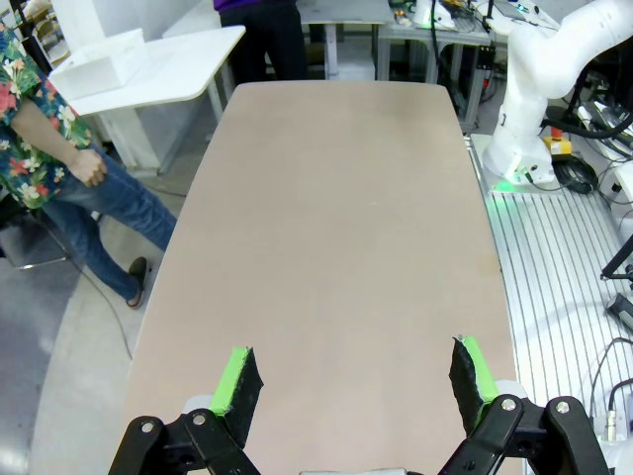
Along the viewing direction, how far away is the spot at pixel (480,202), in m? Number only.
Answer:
0.665
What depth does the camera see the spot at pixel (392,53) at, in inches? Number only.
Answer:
104.0
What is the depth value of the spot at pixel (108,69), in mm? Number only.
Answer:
1031
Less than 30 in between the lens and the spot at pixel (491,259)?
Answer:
Yes.
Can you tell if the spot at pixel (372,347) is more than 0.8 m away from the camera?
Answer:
No.
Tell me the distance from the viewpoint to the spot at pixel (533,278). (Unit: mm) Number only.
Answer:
709
